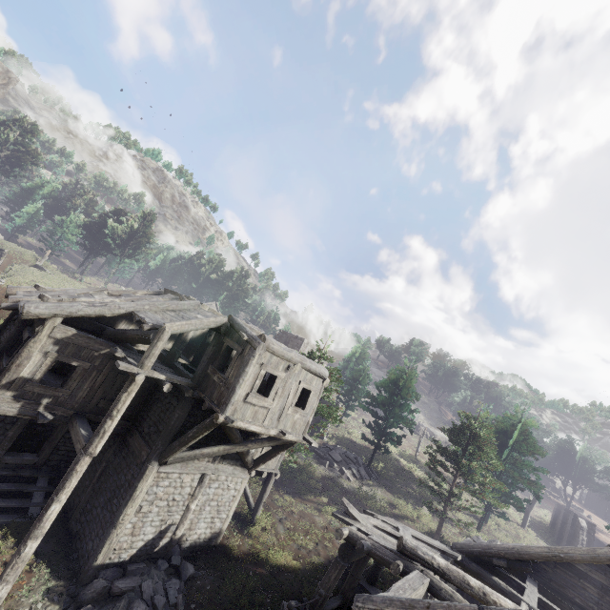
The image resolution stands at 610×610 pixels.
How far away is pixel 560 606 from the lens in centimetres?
1294

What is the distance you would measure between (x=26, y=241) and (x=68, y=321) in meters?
67.0

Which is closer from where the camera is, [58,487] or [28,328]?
[58,487]

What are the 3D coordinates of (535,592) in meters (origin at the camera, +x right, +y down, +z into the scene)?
(9.04, 11.28, 11.98)

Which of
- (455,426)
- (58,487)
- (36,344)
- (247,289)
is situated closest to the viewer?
(58,487)

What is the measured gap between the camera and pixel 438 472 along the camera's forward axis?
22.2 m

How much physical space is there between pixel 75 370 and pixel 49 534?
20.9 feet

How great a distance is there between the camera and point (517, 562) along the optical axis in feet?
36.7

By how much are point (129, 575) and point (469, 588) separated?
35.8 feet

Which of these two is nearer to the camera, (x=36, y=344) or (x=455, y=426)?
(x=36, y=344)

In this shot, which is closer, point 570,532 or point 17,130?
point 570,532

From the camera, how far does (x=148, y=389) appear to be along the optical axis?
13.1 meters

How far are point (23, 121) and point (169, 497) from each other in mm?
60511

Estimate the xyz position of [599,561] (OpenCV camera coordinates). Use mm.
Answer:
(9746, 8514, 10109)

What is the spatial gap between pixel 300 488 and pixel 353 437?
18.4m

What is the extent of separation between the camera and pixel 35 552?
10.6m

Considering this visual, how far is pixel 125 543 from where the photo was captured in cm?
1081

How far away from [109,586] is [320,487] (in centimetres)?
1471

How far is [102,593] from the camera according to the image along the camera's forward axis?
31.7ft

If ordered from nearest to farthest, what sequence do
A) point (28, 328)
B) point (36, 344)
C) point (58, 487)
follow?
point (58, 487) < point (36, 344) < point (28, 328)

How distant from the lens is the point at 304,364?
41.7 ft

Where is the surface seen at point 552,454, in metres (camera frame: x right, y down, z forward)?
(54.08, 32.61, 66.69)

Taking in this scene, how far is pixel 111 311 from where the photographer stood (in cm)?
1140
